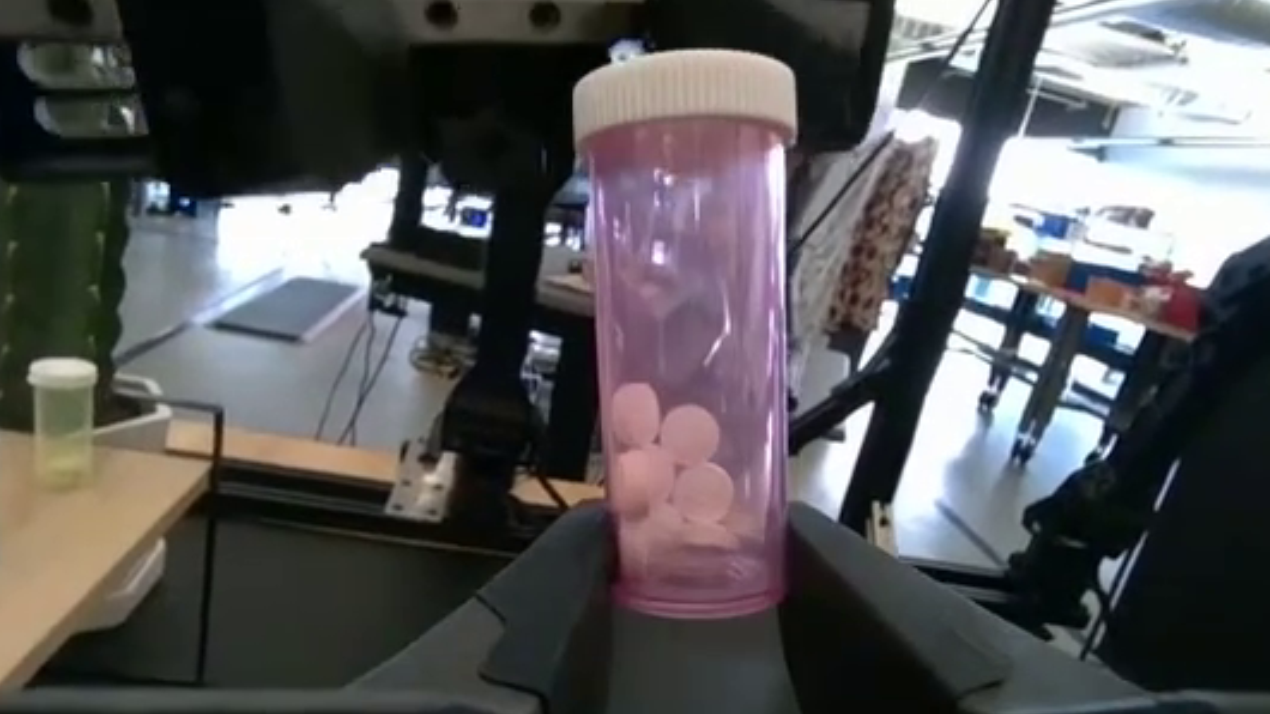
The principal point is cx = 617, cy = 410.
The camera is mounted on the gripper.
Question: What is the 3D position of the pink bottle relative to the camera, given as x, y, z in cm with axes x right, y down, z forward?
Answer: (0.8, -3.4, 8.9)

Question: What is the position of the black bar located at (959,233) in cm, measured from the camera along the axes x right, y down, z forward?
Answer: (29.2, -15.0, 65.8)

